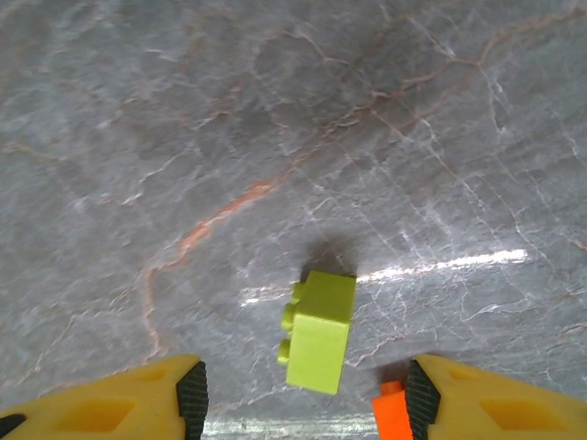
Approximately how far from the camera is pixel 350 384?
0.17 metres

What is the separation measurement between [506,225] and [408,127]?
0.05 metres

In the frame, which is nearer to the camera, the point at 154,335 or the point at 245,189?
the point at 245,189

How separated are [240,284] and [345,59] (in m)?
0.10

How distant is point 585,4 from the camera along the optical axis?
112mm

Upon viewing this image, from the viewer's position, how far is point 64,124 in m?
0.16

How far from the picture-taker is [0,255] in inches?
7.65

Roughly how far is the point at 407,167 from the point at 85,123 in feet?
0.42

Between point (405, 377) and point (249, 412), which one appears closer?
point (405, 377)

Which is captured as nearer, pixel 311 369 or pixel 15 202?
pixel 311 369

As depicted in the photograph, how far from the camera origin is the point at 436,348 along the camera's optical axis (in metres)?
0.16

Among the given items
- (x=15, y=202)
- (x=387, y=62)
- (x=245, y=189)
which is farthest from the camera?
(x=15, y=202)

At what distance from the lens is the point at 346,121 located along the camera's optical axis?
0.14 meters

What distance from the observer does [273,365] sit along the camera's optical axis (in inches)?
7.13

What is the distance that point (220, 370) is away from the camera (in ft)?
0.62

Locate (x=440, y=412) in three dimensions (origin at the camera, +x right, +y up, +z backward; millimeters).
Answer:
(27, -36, -72)

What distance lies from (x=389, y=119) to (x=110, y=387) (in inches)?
4.40

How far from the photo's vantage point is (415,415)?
3.39 inches

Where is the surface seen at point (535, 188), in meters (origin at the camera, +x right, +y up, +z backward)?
(0.082, 0.011, -0.131)

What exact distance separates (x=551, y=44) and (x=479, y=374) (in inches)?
4.00

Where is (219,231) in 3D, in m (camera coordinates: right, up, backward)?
(-0.030, -0.005, -0.163)

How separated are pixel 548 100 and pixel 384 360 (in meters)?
0.12

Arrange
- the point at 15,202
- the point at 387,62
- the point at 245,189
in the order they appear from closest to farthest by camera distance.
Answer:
the point at 387,62
the point at 245,189
the point at 15,202
